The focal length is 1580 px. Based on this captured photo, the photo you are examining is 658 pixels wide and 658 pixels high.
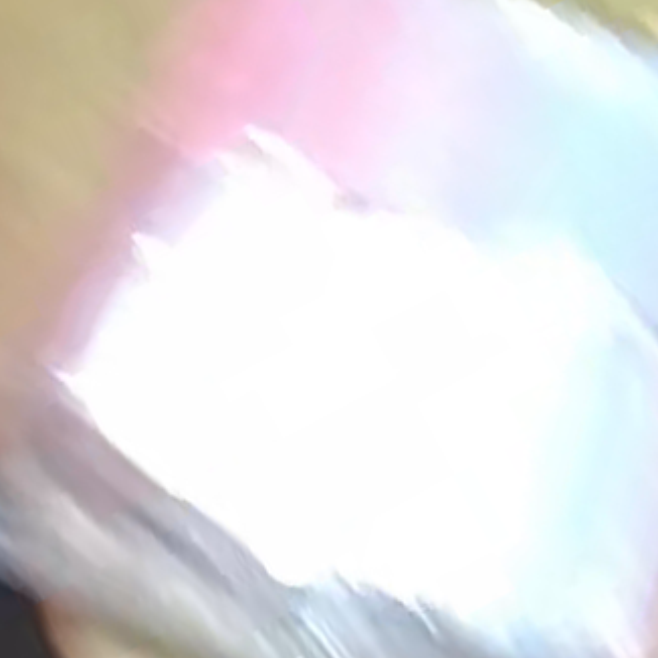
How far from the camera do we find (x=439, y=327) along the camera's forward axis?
1.280ft

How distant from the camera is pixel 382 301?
0.387 metres

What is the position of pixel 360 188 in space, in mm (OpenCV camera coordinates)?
(8, -35, 392)

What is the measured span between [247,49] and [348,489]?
11.8 centimetres

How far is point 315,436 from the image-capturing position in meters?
0.379

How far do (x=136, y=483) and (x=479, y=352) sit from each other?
9.1cm

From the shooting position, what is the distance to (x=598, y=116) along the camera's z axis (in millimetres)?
416

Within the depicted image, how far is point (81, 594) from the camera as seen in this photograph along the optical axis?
0.365 meters

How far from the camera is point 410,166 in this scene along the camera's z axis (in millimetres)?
396

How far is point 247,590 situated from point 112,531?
3.4 cm

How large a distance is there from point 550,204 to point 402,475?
0.080 metres

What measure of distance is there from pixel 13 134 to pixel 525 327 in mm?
144

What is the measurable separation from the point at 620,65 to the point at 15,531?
0.203 m

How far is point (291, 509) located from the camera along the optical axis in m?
0.373

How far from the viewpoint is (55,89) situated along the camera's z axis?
42.0 cm

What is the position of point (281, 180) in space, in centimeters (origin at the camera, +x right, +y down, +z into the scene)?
(-1.2, -3.7, 38.7)

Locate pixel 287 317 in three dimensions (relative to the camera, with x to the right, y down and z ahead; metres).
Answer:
(-0.010, -0.003, 0.382)

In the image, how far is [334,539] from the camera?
1.227ft
